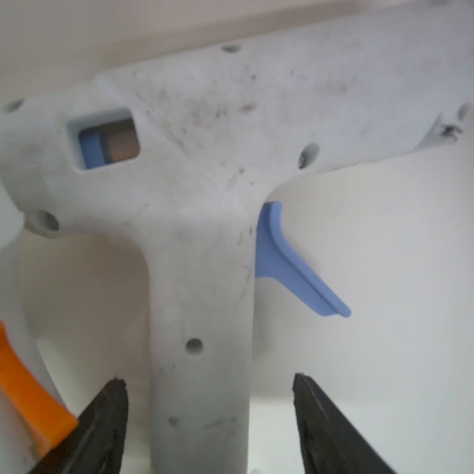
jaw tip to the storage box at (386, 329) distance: 0.078 metres
